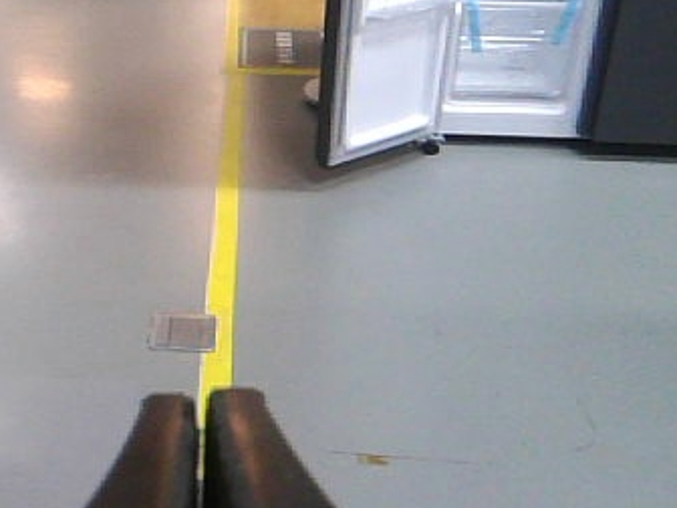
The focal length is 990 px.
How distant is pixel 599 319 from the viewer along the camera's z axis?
6.339 feet

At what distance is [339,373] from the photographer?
1.701 meters

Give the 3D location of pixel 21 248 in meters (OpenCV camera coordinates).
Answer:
(-0.652, -0.009, 1.993)

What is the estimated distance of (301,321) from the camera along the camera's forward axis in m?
1.840

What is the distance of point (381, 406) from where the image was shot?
1.637 m

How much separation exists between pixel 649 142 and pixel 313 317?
1.188 m

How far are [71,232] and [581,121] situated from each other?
52.41 inches

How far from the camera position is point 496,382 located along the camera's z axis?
1723 mm

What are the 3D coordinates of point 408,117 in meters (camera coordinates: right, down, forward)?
(0.168, -0.334, 2.476)

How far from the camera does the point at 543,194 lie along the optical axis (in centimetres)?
239.9

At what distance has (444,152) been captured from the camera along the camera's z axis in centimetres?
258.8

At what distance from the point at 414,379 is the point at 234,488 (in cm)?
163.1

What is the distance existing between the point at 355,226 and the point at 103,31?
1.619 m

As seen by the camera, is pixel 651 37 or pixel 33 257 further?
pixel 651 37

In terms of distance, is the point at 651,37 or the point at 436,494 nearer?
the point at 436,494

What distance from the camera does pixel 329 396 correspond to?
1647mm

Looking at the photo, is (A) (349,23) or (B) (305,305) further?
(A) (349,23)

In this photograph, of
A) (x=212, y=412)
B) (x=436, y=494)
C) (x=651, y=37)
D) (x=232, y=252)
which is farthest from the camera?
(x=651, y=37)

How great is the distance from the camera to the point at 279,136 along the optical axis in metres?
2.618

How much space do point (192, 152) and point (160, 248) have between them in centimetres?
51.6

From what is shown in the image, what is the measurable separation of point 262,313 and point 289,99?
1.152 meters

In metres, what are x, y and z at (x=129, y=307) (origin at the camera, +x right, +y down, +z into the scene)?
(-0.388, 0.101, 1.835)

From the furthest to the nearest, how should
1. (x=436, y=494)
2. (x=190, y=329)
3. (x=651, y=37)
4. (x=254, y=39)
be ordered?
(x=254, y=39) → (x=651, y=37) → (x=190, y=329) → (x=436, y=494)
